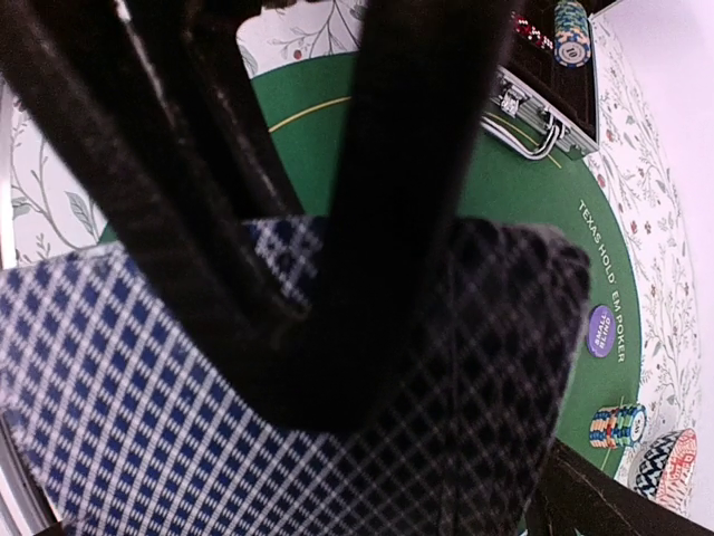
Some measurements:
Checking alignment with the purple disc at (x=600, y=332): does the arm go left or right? The answer is right.
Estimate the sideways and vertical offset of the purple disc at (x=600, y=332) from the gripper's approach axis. It's 8.5 in to the right and 3.5 in down in the gripper's frame.
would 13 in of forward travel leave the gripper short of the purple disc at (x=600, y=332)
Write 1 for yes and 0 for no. 0
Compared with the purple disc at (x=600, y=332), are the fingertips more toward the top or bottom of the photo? The fingertips are closer to the bottom edge than the purple disc at (x=600, y=332).
